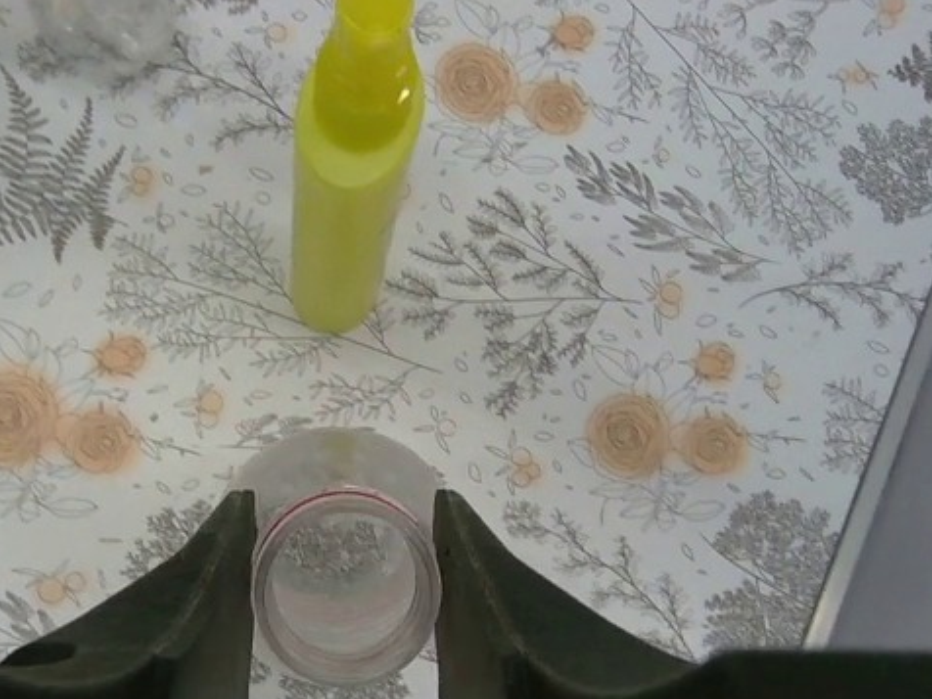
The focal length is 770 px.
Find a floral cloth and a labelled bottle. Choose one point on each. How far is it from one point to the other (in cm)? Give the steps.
Floral cloth: at (698, 149), depth ≈ 37.1 cm
Labelled bottle: at (363, 94), depth ≈ 16.7 cm
Offset in the image plane ≈ 17.4 cm
Depth offset = 37.1 - 16.7 = 20.4 cm
Straight-line distance = sqrt(offset in the image plane^2 + depth offset^2) = sqrt(17.4^2 + 20.4^2) = 26.8 cm
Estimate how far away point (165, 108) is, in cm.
35.5
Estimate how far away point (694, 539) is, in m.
0.35
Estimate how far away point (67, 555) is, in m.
0.33
